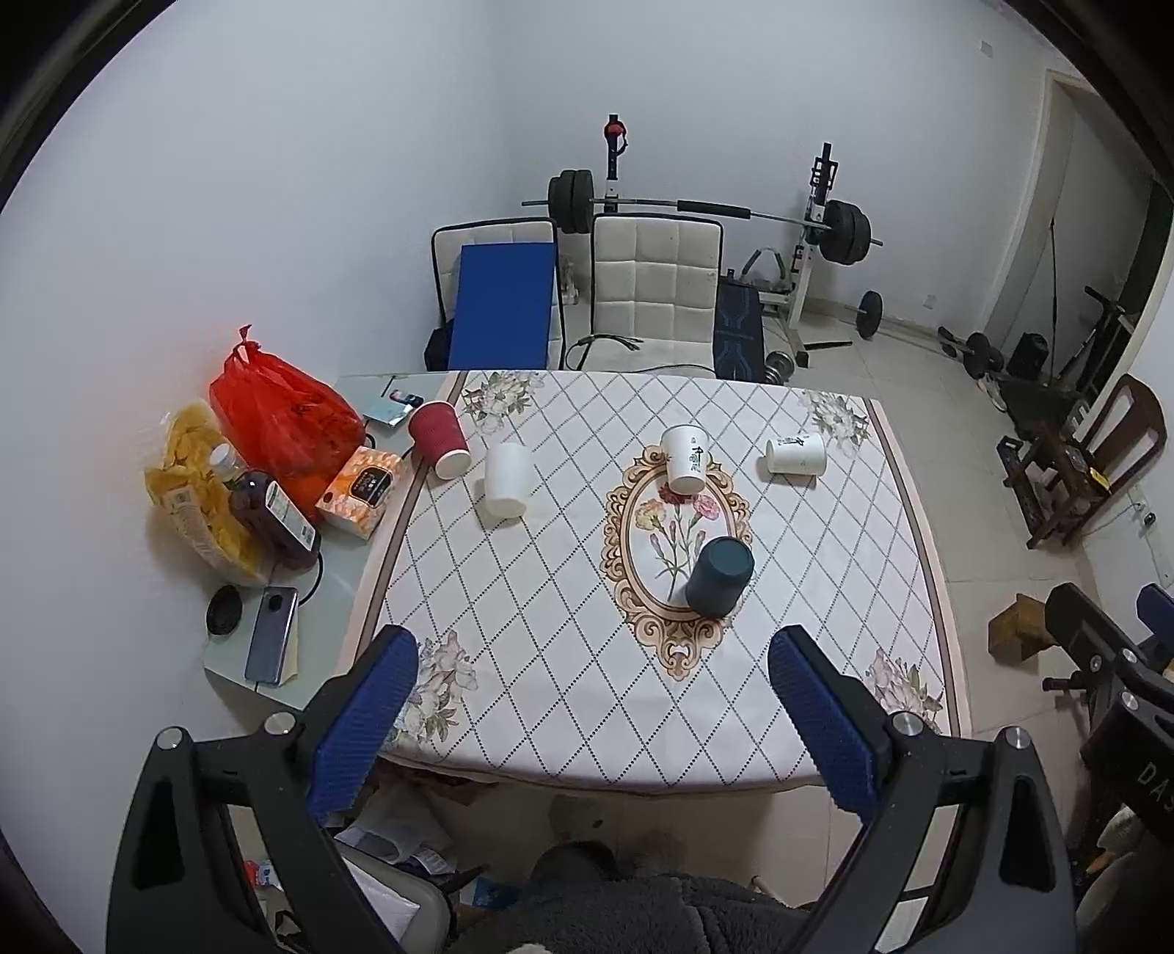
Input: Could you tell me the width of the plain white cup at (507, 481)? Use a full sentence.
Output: The real width of the plain white cup at (507, 481) is roughly 76 millimeters.
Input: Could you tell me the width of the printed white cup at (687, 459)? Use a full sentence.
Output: The real width of the printed white cup at (687, 459) is roughly 65 millimeters.
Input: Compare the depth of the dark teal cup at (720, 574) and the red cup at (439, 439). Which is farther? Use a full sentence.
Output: Out of the dark teal cup at (720, 574) and the red cup at (439, 439), the one further from the camera is the red cup.
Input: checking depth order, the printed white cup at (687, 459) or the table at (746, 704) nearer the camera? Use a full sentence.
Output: When the printed white cup at (687, 459) and the table at (746, 704) are compared by distance to the camera, the closer is the table.
